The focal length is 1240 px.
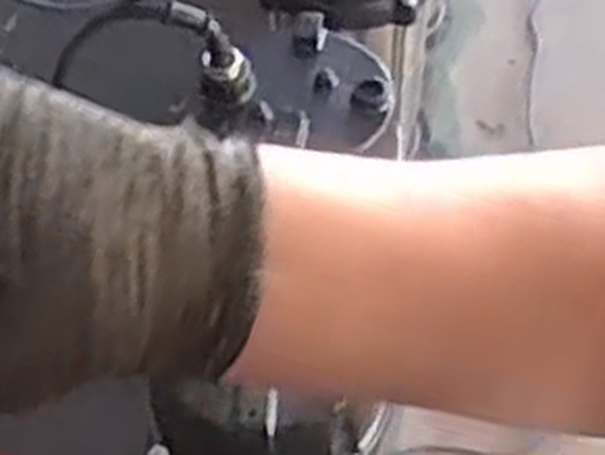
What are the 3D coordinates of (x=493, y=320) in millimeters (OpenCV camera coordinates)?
(61, 30, 393)

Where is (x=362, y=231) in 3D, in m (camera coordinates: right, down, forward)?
(0.018, 0.001, 0.366)

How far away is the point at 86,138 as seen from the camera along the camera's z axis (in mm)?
324

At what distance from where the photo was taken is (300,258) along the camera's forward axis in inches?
14.23

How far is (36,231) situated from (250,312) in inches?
2.82

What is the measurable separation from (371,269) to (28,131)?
0.111 metres

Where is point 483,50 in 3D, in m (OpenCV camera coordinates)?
(0.324, -0.317, 2.209)

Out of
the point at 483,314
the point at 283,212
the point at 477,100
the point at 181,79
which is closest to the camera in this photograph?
the point at 283,212

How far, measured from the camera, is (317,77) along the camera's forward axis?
2.361 ft

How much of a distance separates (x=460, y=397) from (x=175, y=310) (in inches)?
4.58

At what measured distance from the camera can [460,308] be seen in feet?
1.269

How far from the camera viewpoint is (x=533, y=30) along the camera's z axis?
2322mm

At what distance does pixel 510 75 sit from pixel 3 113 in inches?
76.95

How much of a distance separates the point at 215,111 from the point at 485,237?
0.353 metres

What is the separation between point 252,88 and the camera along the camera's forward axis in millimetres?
711

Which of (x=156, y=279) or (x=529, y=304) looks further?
(x=529, y=304)

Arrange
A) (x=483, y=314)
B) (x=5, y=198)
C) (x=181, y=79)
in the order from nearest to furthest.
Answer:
(x=5, y=198), (x=483, y=314), (x=181, y=79)

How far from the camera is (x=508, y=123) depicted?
7.142ft

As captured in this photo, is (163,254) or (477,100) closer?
(163,254)

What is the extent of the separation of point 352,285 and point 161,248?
0.066 metres

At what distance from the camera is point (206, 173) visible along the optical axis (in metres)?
0.343

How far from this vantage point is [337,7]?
0.834 metres

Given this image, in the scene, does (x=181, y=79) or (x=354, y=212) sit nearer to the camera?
(x=354, y=212)
